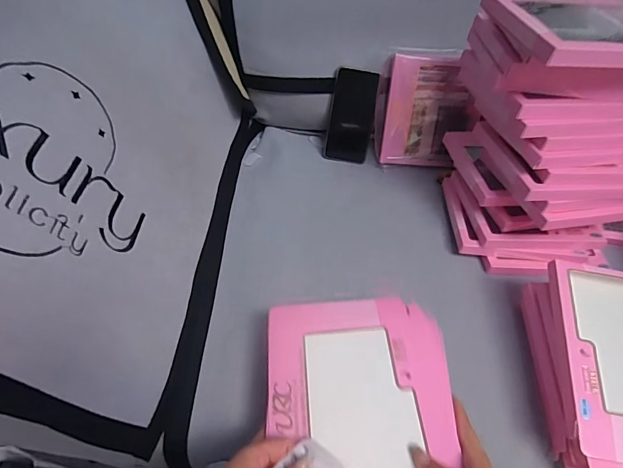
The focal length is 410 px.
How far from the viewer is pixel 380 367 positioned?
43.3cm

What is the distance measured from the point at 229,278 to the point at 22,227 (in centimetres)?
28.1

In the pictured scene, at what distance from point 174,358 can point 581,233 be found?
23.05 inches

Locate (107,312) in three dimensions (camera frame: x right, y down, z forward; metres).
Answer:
(-0.198, 0.076, 0.400)

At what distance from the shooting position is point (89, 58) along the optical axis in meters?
0.437

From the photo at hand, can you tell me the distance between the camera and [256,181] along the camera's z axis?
2.346 ft

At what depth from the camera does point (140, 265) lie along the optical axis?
1.461ft

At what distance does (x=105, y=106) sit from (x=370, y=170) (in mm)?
443

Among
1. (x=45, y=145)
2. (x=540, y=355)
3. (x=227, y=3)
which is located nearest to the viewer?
(x=45, y=145)

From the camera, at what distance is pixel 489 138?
57.5cm

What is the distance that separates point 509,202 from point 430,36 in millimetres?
300

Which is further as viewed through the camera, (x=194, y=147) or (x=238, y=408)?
(x=194, y=147)

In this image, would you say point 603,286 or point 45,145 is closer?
point 45,145

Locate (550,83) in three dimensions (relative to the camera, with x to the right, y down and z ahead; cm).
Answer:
(27.1, -17.1, 46.8)

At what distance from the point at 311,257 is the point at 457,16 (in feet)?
1.455

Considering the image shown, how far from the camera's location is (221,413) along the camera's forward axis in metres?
0.467

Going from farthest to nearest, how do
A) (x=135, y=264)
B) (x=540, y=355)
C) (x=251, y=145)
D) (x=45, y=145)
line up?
(x=251, y=145) > (x=540, y=355) > (x=135, y=264) > (x=45, y=145)

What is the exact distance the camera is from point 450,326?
0.514 metres

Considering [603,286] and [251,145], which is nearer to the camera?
[603,286]

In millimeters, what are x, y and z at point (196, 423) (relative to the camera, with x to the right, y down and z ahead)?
(-128, 211, 458)

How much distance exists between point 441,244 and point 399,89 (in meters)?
0.272

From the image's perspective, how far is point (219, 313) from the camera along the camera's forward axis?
0.545 meters

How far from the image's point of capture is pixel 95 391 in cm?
37.6
